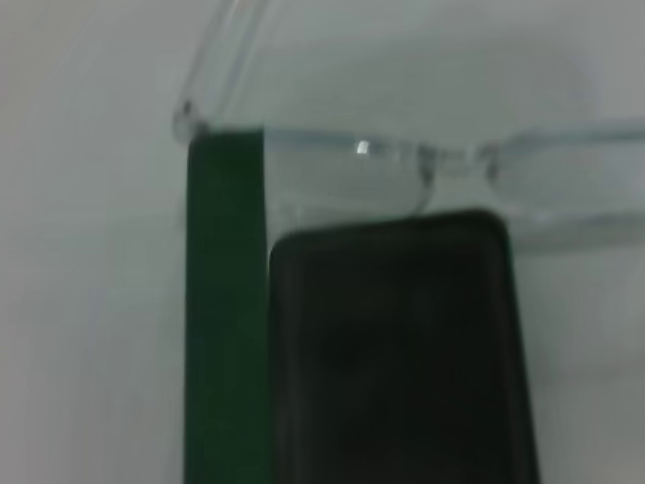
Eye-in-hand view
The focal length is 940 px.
What's the distance from my viewpoint to the spot at pixel <540, 220>? Reply in plain English.
The camera sees the spot at pixel <540, 220> at a depth of 255 mm.
The spot at pixel <358, 240> is less than 600 mm from camera, true?
yep
Find out if the spot at pixel <452, 390> is farther than 600 mm from the camera
nope
